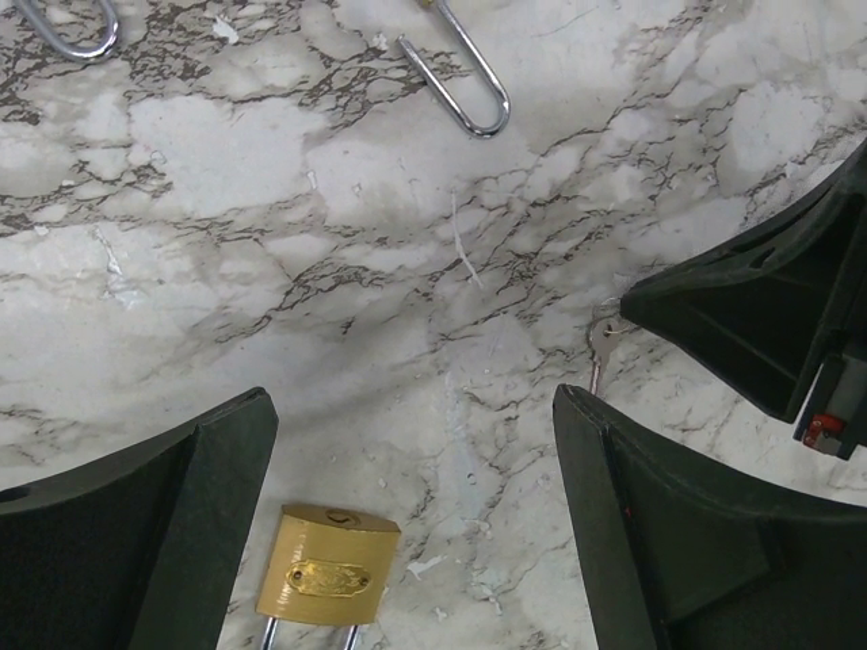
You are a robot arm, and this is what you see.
**Were the wrist camera rolled upside down about its lens axis, would the brass padlock show up to the right or left of the small silver key at (x=603, y=335)?
1) right
2) left**
1

**Would choosing the brass padlock be an error if the request was for whichever of the brass padlock and the small silver key at (x=603, y=335) is further right in the image?
1) yes
2) no**
1

